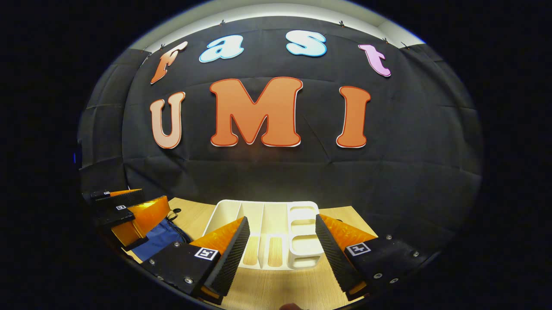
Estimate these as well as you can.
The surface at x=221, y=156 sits 56.9 cm from the camera.
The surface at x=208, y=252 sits 6.6 cm from the camera.
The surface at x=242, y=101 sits 48.9 cm from the camera.
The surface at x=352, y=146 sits 53.3 cm from the camera.
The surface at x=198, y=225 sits 49.4 cm from the camera.
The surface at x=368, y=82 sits 45.9 cm from the camera.
